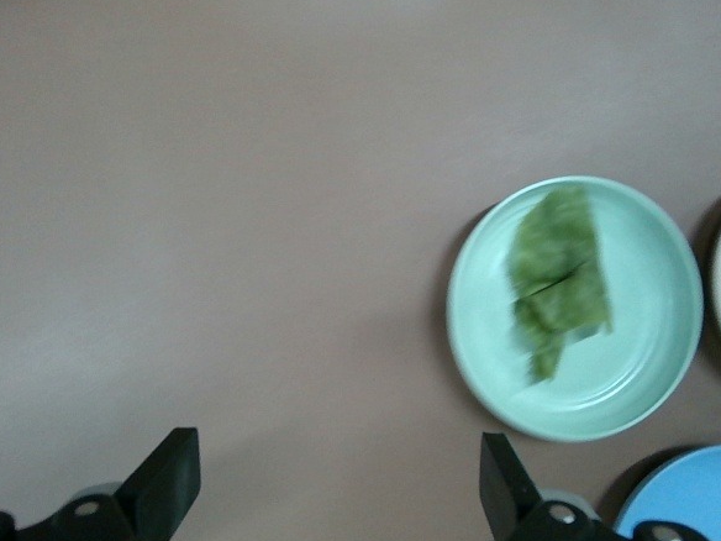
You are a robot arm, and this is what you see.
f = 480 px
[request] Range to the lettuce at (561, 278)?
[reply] 361 mm
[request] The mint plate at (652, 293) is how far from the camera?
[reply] 375 mm
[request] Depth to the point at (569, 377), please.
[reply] 370 mm
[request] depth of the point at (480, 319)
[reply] 363 mm
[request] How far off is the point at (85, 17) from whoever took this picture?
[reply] 356 mm
